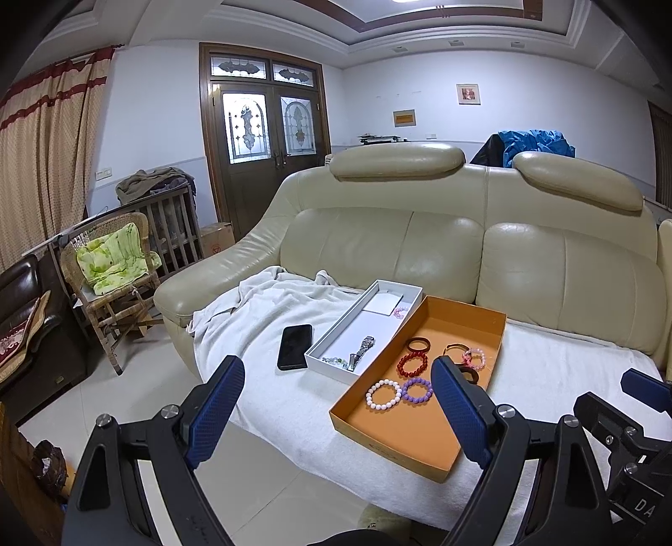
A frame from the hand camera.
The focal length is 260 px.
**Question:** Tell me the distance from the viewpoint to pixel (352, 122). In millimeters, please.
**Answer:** 4076 mm

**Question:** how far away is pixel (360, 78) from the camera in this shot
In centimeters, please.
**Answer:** 356 cm

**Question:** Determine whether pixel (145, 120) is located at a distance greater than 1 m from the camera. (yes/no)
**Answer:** yes

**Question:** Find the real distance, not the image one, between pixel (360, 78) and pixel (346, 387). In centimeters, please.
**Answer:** 509 cm

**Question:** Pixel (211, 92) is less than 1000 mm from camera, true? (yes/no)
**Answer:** no

